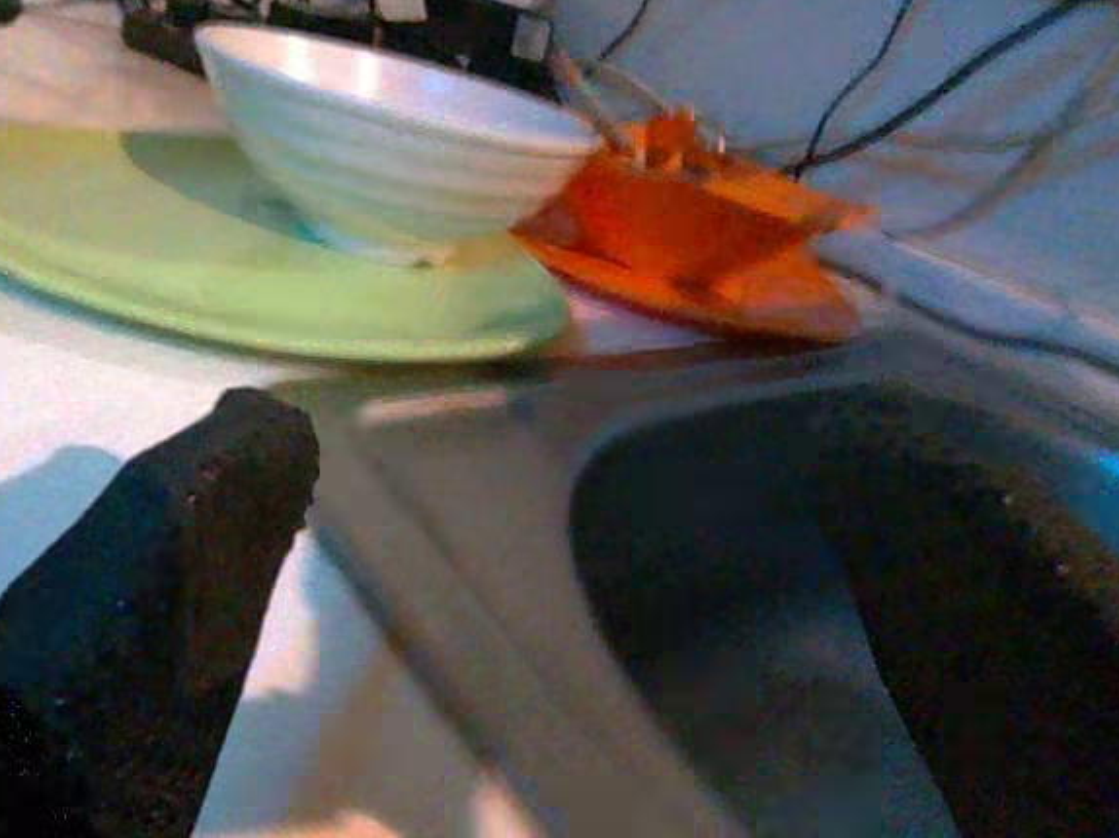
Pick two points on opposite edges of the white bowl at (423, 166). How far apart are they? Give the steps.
Real size ≈ 12.0 cm
Opposite edges: (226, 116), (547, 198)
Apparent size = sqrt((547 - 226)^2 + (198 - 116)^2) = 331 px
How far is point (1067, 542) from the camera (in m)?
0.067
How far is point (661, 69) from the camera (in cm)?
64.3
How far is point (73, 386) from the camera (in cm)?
19.1
